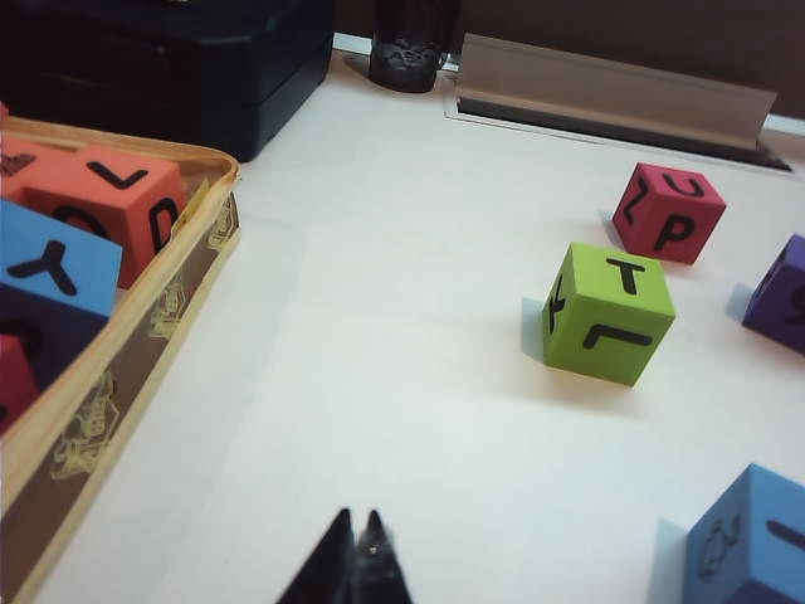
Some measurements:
If a second camera were placed far out along the first camera's view direction, facing back at it, which object would it see as closer, the blue block at [750, 541] or the purple block at [780, 292]?
Answer: the purple block
If the lime green block at [608, 313] were pushed sideways until it fit snugly against the purple block at [780, 292], which way would it travel in the photo, right or left?
Answer: right
Which side of the image is free of the yellow-rimmed tray at [151, 316], left or right?
Answer: right
Sweeping the lime green block at [608, 313] farther from the blue block at [750, 541]: fingers go on which side of the lime green block at [608, 313], right or left, in the camera view?
Answer: right
